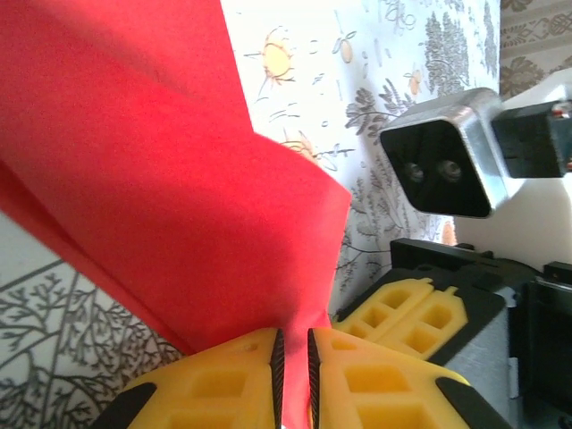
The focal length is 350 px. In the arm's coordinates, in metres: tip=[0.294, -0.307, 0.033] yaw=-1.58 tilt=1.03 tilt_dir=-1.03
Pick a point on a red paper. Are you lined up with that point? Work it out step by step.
Red paper: pixel (161, 179)
Going straight down, the gripper lands at: (289, 340)
Error right in the image ≈ -0.037 m
Error up in the image ≈ 0.042 m
Image right, in the arm's axes = (cos(yaw), sin(yaw)) = (cos(-1.58), sin(-1.58)) = (-0.009, -1.000)
Image up, in the arm's axes = (-sin(yaw), cos(yaw)) = (1.000, -0.009)
Move = error right × image right + error up × image up = -0.037 × (-0.009, -1.000) + 0.042 × (1.000, -0.009) = (0.042, 0.037) m
Goal = tip + move = (0.294, -0.307) + (0.042, 0.037) = (0.336, -0.270) m
Distance to move = √(0.042² + 0.037²) = 0.056 m
Lined up (within 0.02 m)? 0.056 ≥ 0.02, so no
